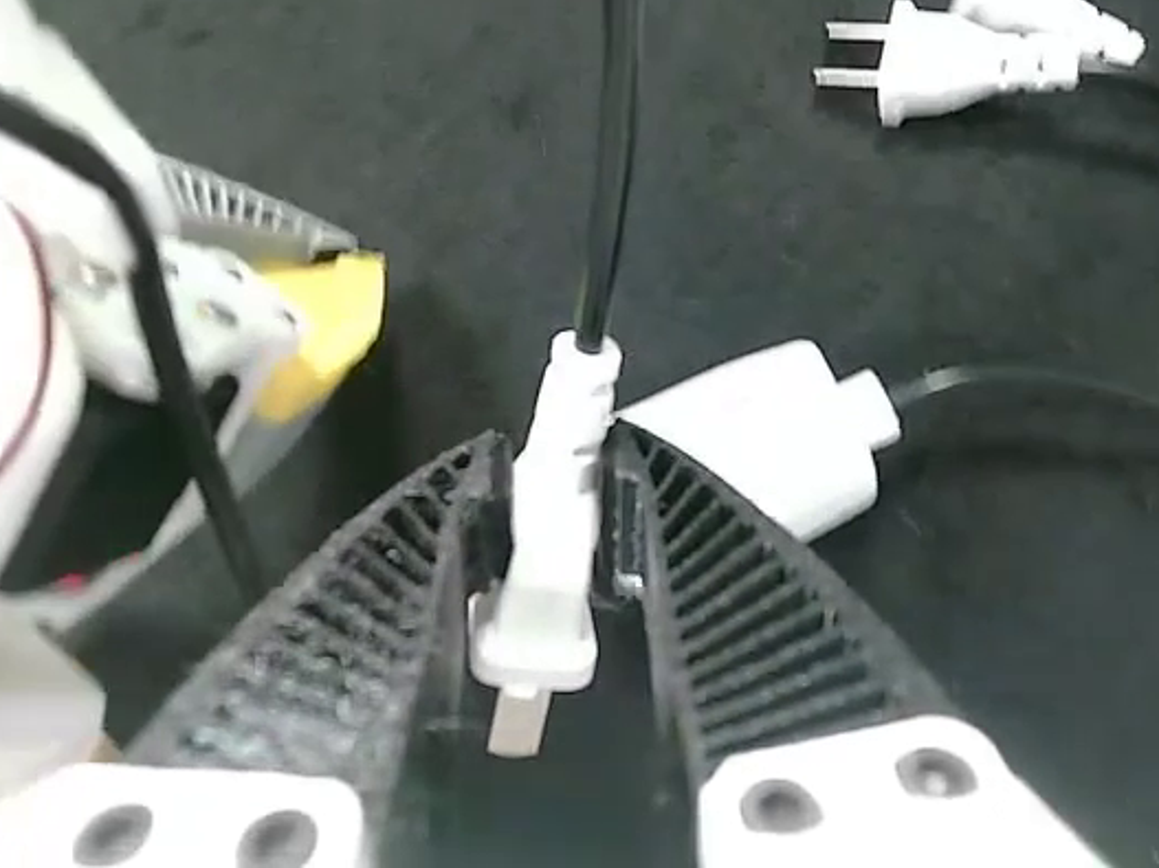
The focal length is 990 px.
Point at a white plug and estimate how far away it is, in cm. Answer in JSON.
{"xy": [946, 64], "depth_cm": 21.1}
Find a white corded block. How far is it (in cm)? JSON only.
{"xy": [790, 434], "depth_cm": 17.7}
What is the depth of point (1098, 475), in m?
0.19
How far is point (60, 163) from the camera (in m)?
0.09
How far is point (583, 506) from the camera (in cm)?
12.8
